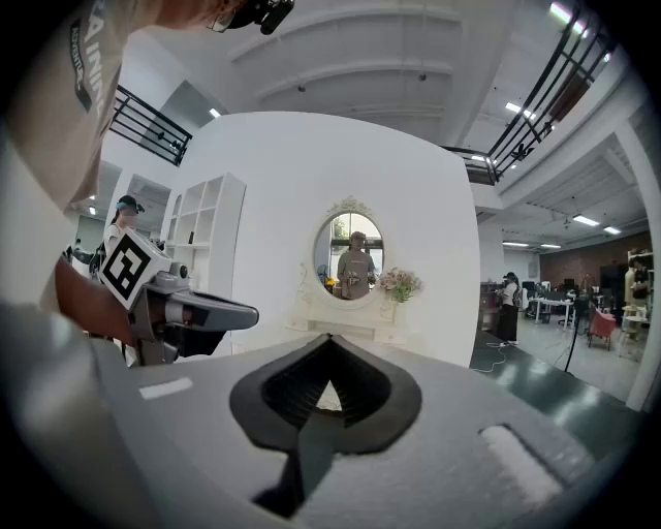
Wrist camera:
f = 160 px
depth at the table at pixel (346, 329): 88 cm
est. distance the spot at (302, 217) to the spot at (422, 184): 87 cm
